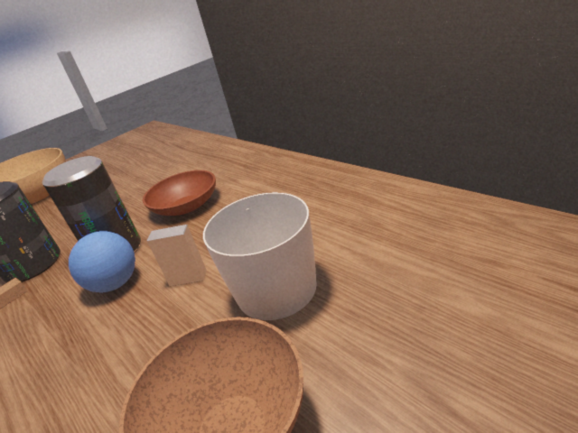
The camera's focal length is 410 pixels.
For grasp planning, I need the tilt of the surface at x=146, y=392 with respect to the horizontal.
66°.
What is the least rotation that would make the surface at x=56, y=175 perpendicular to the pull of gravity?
0°.
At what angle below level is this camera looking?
32°.
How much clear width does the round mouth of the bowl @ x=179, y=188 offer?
3.9 in.
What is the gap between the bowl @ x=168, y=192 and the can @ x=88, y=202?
1.1 in.
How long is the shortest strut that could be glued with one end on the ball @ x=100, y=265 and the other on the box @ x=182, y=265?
1.5 in.
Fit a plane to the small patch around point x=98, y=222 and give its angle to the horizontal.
90°.
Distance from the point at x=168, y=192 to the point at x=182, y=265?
8.5 in.
